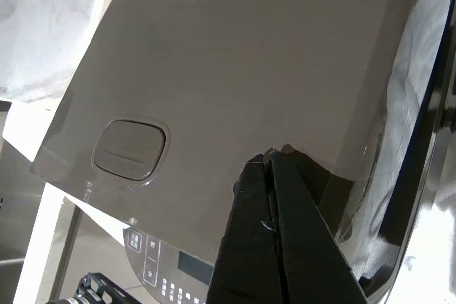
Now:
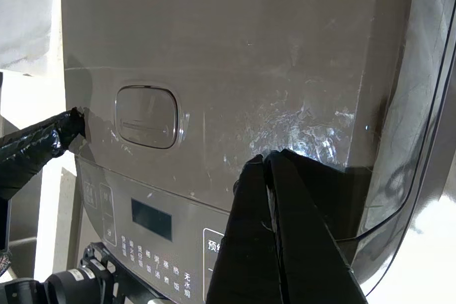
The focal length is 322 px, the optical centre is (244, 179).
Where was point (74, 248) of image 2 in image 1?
[61, 275]
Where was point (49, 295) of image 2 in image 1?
out of view
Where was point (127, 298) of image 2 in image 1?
out of view
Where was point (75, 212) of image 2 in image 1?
[68, 240]
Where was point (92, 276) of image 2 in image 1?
out of view
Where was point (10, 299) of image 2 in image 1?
out of view
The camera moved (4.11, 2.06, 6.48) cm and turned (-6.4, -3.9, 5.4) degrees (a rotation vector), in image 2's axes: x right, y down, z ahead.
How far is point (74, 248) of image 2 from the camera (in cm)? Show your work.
Same point in image 1: (61, 275)
Lens distortion: small
Corrected for the turn = (61, 275) rotated by (6.4, 3.9, -5.4) degrees = (101, 249)
Disparity in x = 101 - 74 = 27 px
Pixels from centre = 101 - 244 = -143 px
Depth = (focal length * move right - pixels from centre * move ahead) / disparity = (322 * 4.11 - (-143) * 6.48) / 27 = (1323.42 - (-926.64)) / 27 = 2250.06 / 27 = 83.3 cm
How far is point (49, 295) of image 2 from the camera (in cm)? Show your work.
Same point in image 1: out of view, so can't triangulate
Estimated depth: about 51.7 cm
